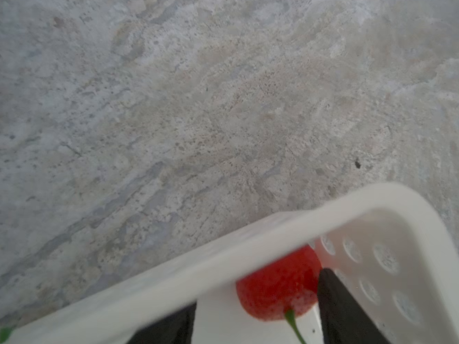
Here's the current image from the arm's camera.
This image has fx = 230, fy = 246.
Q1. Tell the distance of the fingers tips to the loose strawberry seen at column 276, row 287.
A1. About 0.4 in from the loose strawberry seen at column 276, row 287.

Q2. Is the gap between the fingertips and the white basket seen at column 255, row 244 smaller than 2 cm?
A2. No.

